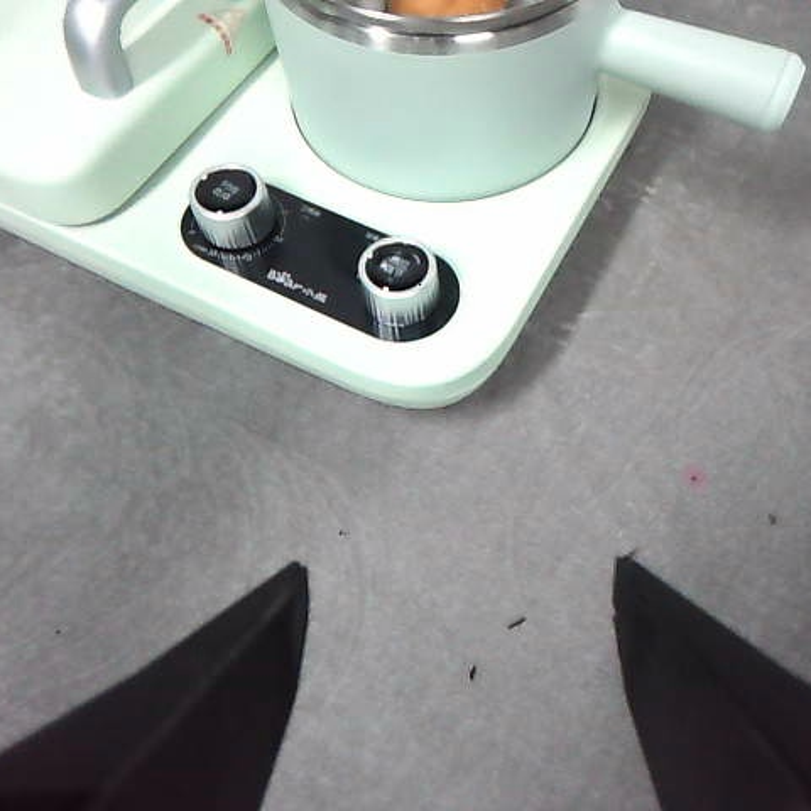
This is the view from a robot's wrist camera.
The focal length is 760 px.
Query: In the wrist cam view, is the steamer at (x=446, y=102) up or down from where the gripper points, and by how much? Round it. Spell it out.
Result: up by seven centimetres
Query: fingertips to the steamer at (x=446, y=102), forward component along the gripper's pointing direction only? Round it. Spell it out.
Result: twenty-three centimetres
